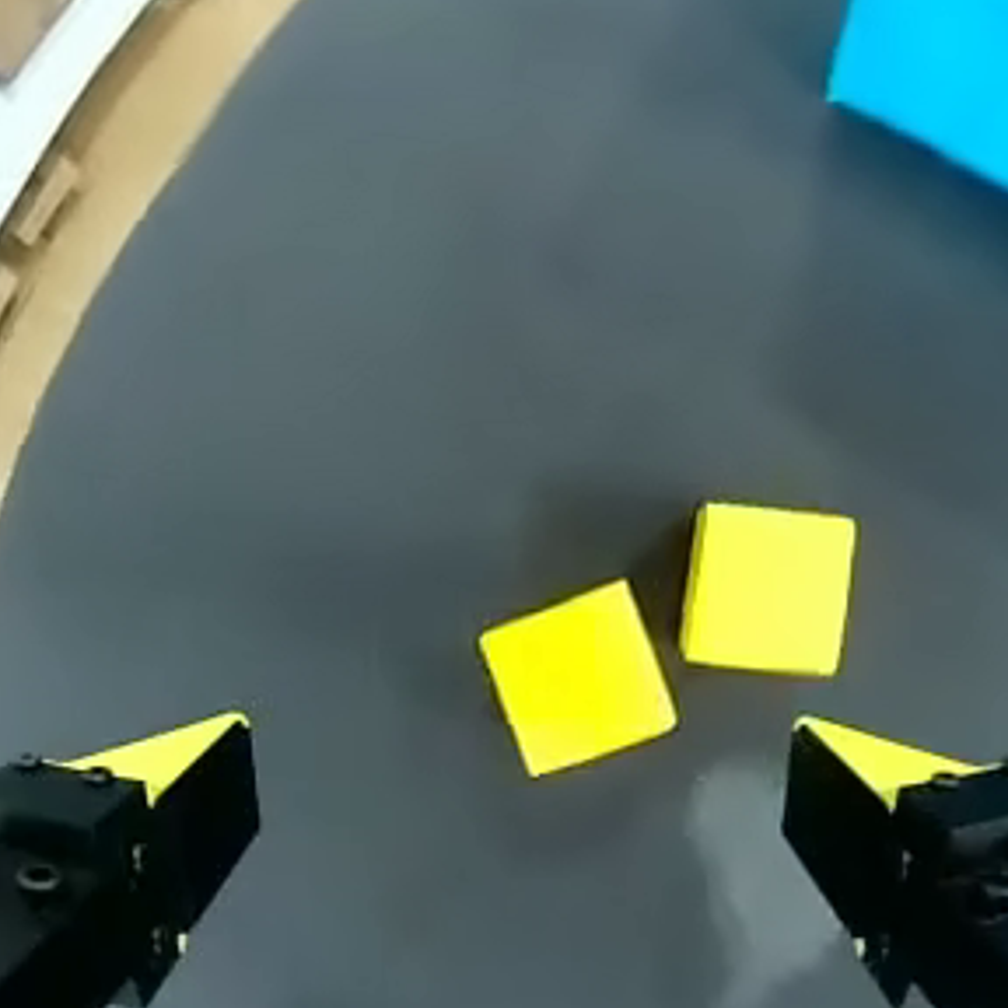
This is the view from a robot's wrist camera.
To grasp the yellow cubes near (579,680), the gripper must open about 3.2 cm.
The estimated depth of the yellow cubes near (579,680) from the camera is 13.6 cm.
